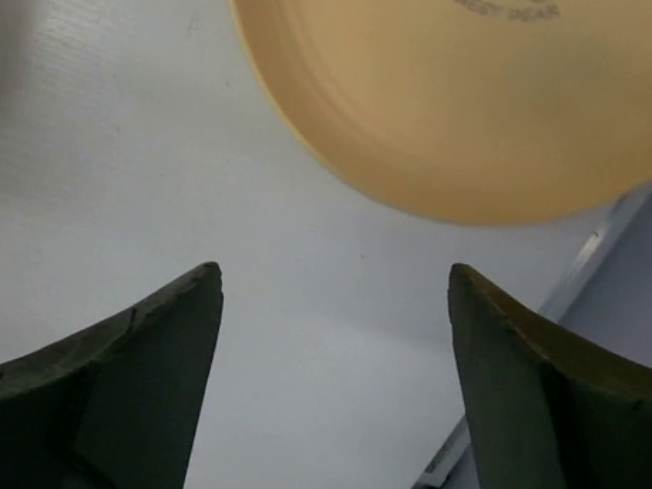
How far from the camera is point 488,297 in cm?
11.2

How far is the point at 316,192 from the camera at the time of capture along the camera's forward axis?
23.8cm

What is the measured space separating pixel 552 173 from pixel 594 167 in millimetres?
17

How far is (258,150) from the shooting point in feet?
0.743

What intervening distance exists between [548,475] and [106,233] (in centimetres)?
21.3

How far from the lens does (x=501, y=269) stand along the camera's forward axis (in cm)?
26.4

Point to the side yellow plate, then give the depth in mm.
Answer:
(497, 52), 206 mm

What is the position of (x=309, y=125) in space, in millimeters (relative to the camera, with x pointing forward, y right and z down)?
(202, -6, -44)

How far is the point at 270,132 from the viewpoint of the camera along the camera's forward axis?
222mm

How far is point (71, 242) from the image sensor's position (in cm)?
24.4

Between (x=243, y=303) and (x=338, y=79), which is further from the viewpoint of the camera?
(x=243, y=303)

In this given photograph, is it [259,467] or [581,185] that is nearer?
[581,185]

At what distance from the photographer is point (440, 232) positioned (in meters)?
0.251

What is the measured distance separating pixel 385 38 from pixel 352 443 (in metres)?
0.224

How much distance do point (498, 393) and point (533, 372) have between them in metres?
0.021

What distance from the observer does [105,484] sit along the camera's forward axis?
85 millimetres

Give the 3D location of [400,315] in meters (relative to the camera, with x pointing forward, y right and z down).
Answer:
(0.275, 0.037, 0.035)

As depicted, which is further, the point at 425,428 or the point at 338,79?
the point at 425,428
